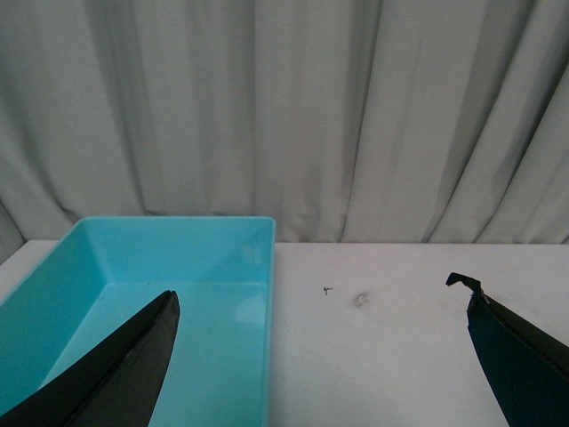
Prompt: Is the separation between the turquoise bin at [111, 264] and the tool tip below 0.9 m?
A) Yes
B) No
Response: A

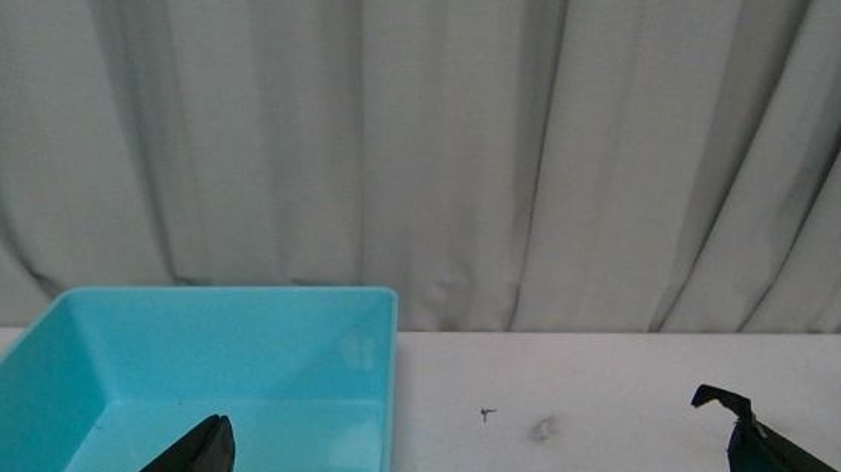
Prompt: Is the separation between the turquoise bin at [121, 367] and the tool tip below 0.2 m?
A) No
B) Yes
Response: A

